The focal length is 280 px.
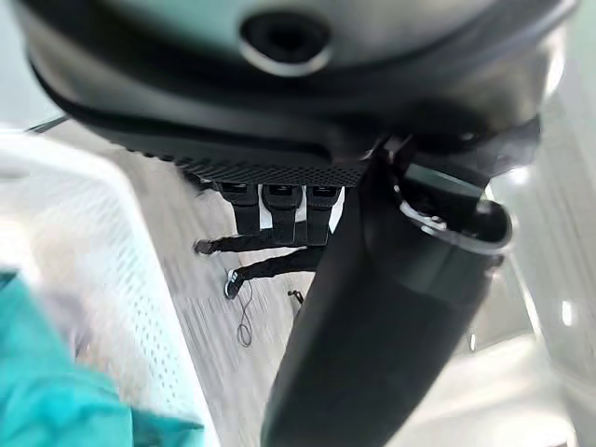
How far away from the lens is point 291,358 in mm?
82

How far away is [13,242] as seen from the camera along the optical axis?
0.288 m

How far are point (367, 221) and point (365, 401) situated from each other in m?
0.047

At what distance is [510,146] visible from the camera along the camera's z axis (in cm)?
5.8

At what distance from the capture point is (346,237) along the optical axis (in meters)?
0.064

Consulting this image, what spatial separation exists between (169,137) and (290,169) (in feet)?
0.092

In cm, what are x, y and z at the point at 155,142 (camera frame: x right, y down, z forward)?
(-3.5, -2.1, 6.3)

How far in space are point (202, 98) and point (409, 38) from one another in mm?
36

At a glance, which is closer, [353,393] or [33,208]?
[353,393]

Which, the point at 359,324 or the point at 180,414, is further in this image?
the point at 180,414

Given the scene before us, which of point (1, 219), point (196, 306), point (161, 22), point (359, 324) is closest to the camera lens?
point (161, 22)

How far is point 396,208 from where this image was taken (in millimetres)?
57

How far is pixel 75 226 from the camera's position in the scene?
1.030 feet

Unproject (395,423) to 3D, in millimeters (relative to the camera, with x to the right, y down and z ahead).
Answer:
(22, 49, 74)

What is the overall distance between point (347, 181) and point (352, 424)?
6.6 cm

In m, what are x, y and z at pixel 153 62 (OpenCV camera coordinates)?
(-0.026, -0.028, 0.046)

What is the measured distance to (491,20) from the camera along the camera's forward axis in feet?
0.134

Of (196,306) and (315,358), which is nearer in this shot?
(315,358)

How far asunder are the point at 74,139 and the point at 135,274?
14.9cm

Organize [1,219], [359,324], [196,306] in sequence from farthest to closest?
1. [196,306]
2. [1,219]
3. [359,324]

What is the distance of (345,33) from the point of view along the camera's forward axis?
0.041 m

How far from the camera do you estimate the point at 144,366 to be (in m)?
0.314

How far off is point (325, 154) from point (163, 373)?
347mm
